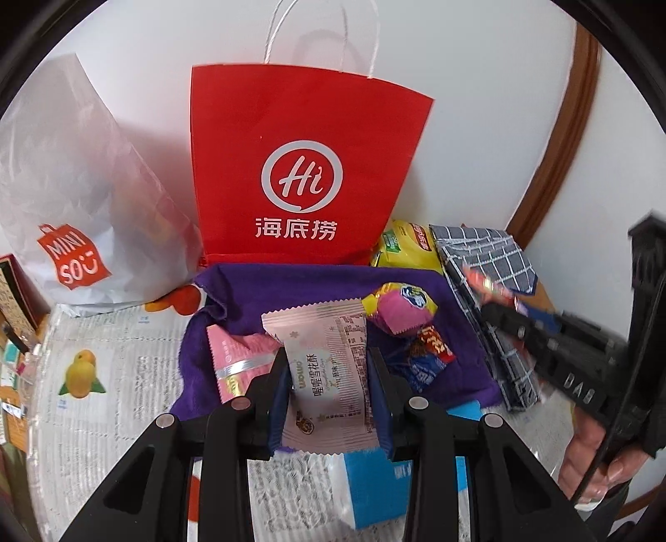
- How much extra distance from the camera does the yellow snack bag at (406, 250) have compared with the pink-and-yellow candy bag at (400, 304) in cm? Just the number.
= 12.2
- what's the real distance the pink wrapper at (237, 355) to the pale pink snack packet at (323, 367)
Answer in cm. Just the number.
= 13.7
- Taking 10 centimetres as the threshold, is the blue box at (375, 484) beyond it from the camera? (yes/no)
= yes
- Tell me how far into the scene the red-and-blue packet at (429, 359) sits, measured from the camera. Answer in cm. Just the number.
= 27.6
- how far is the blue box at (375, 484) from the surface at (304, 352) in real life
Answer in cm. Just the number.
= 13.9
- Estimate the distance between the camera and the pink wrapper at (237, 355). Answer in cm. Just the number.
= 21.4
- Under 30 centimetres from the camera, the red paper bag at (300, 167)? (yes/no)
= yes
